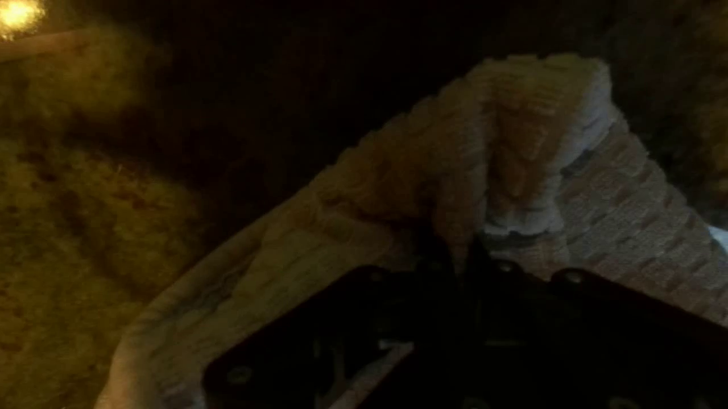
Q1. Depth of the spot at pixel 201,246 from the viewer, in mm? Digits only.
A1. 184

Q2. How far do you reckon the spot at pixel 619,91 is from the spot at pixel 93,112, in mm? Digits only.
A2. 202

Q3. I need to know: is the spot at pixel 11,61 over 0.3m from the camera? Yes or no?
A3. No

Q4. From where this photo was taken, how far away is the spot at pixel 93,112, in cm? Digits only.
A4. 15.5

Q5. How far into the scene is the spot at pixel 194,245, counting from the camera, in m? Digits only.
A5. 0.184

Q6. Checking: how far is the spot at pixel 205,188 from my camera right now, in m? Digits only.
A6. 0.172

